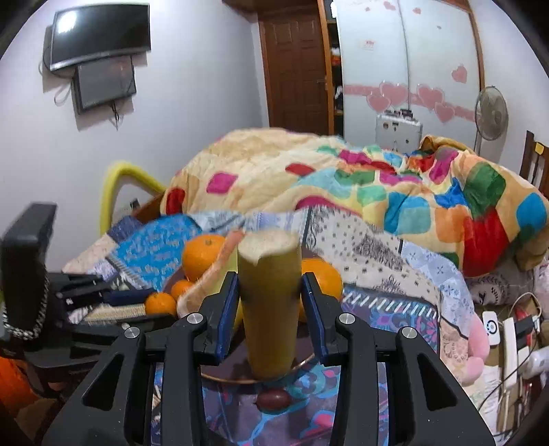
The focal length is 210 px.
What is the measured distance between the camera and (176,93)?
1.290 metres

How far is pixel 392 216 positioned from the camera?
16.56 inches

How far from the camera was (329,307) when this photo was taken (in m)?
0.085

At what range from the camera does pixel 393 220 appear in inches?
16.48

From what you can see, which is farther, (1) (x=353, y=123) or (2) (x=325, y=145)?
(1) (x=353, y=123)

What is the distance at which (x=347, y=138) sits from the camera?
1763 mm

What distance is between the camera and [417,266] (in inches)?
13.22

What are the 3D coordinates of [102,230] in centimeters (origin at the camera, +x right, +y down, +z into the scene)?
(-99.8, 1.9, 99.0)

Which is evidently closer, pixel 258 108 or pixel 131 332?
pixel 131 332

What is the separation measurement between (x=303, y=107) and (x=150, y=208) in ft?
7.360

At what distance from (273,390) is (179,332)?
11.5cm

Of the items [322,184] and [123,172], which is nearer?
[322,184]

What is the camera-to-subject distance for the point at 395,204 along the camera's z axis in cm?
42.9

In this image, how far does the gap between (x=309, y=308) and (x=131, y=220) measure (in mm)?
681

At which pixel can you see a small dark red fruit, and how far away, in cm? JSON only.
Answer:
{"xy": [273, 398], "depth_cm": 12.2}

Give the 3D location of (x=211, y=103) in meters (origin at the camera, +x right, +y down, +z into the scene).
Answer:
(-0.521, -1.151, 1.674)

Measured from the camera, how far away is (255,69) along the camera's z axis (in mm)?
2148

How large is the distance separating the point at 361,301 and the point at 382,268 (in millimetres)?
51
